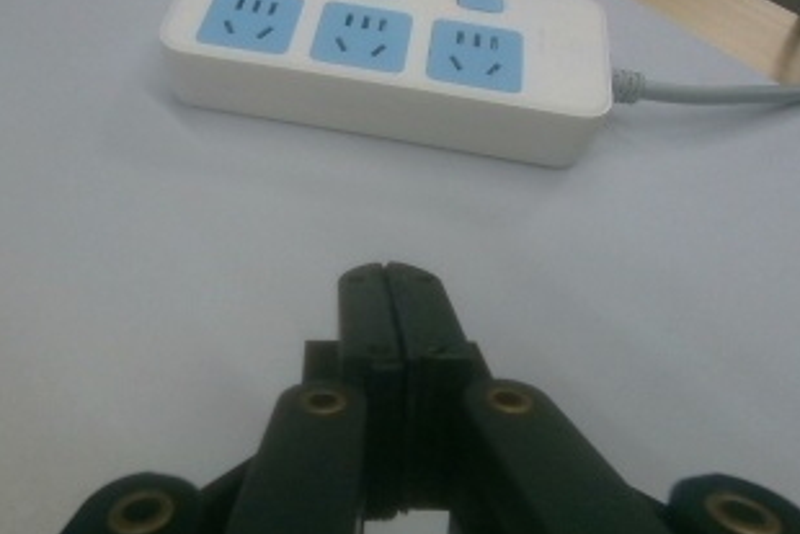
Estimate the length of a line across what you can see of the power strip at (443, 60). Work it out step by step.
True span ≈ 16.5 cm
Edges: (169, 14), (609, 88)
Span in pixels = √((609 - 169)² + (88 - 14)²) = 446 px
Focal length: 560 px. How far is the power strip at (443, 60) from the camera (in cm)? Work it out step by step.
Distance = focal length × true span / span in pixels = 560 × 16.5 / 446 = 20.7 cm
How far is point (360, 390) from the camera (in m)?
0.07
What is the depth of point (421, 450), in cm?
8.1
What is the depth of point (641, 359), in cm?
18.6
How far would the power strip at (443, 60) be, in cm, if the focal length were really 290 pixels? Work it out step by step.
Distance = focal length × true span / span in pixels = 290 × 16.5 / 446 = 10.7 cm
